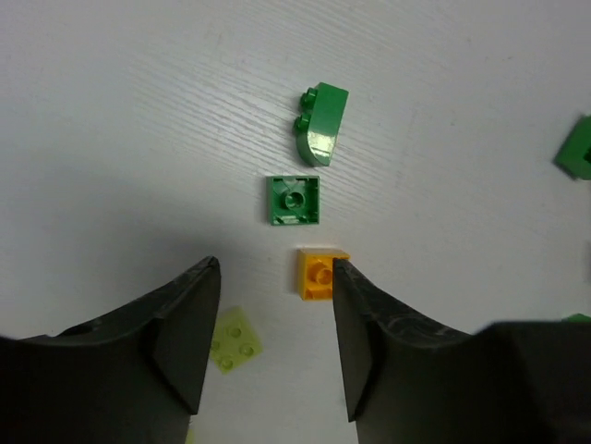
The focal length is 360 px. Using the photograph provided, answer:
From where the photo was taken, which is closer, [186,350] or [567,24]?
[186,350]

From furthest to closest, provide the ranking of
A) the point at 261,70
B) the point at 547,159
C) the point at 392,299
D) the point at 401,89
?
the point at 547,159 > the point at 401,89 > the point at 261,70 > the point at 392,299

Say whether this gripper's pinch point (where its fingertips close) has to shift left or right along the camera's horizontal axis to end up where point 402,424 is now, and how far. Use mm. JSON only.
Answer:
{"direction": "right", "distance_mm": 26}

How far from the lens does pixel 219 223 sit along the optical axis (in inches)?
9.79

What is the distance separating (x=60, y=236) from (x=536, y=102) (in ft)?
1.19

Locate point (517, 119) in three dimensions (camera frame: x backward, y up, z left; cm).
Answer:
(-28.2, 8.3, -18.0)

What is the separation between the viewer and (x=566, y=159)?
11.10 inches

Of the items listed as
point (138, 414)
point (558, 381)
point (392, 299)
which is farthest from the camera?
point (392, 299)

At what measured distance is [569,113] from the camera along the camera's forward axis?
0.29 m

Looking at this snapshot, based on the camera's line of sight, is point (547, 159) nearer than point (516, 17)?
No

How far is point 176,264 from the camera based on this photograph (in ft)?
0.81

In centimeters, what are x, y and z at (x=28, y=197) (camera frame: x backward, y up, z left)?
(-22.4, 1.7, 16.3)

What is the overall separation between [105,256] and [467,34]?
0.985ft

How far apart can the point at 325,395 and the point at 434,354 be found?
265 millimetres

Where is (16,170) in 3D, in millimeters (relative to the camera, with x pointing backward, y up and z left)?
(-221, 34, 168)

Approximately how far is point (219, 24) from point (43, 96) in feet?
0.38

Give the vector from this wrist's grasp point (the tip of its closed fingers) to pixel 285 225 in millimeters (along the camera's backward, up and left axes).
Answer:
(-89, 17, -3)

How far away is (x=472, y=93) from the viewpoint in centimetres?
27.1

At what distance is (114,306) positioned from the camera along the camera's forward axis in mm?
243

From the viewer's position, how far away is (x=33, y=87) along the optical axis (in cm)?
21.6

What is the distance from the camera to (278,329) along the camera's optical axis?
0.879 feet

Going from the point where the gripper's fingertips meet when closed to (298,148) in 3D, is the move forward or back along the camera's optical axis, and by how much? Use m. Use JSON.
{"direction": "forward", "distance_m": 0.094}

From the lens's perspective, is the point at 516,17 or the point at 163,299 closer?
the point at 163,299

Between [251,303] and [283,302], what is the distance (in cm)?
2.4

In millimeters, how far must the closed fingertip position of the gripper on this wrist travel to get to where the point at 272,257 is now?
110

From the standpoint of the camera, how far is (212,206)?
246 mm

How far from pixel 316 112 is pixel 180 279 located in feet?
0.47
